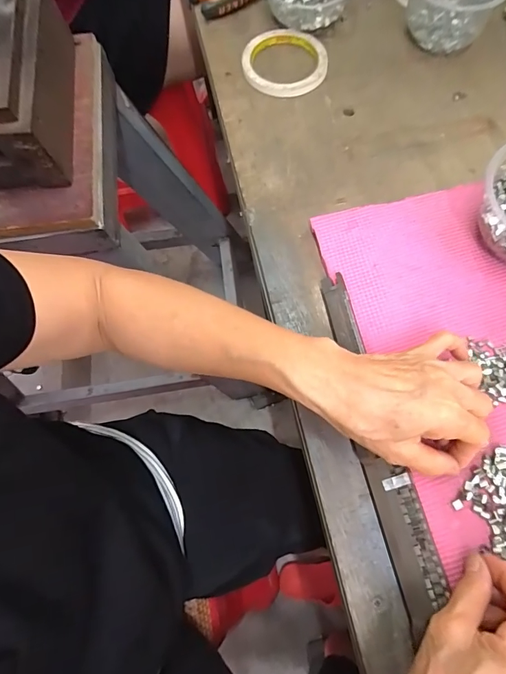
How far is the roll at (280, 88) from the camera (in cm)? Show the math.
Edge pixels: (241, 63), (328, 63)
Physical size ≈ 10.1 cm
Apparent size = 328 - 241 = 87 px
Focal length ≈ 400 px
Depth = focal length · physical size / apparent size = 400 · 10.1 / 87 = 46.4 cm
